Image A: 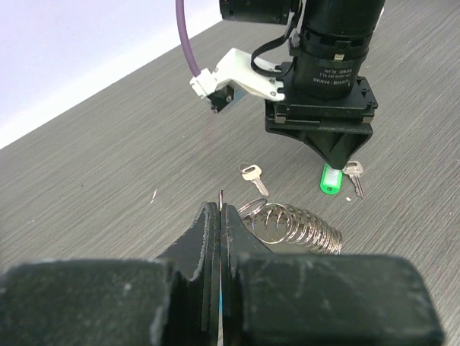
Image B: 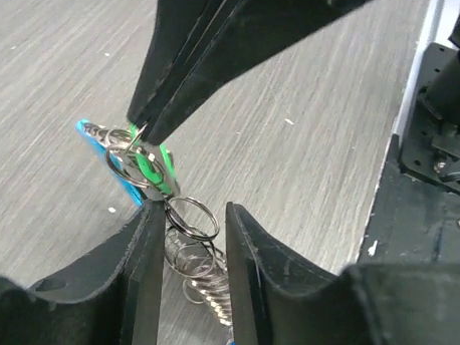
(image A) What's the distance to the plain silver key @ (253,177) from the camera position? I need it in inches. 14.9 inches
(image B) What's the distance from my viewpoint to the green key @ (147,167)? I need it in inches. 5.8 inches
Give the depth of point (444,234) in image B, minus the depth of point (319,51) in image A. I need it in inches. 4.6 inches
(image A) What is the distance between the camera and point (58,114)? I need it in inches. 22.6 inches
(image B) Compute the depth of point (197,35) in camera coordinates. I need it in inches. 3.4 inches
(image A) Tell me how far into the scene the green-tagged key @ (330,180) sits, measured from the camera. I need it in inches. 13.5 inches
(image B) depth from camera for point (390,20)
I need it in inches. 19.6 inches
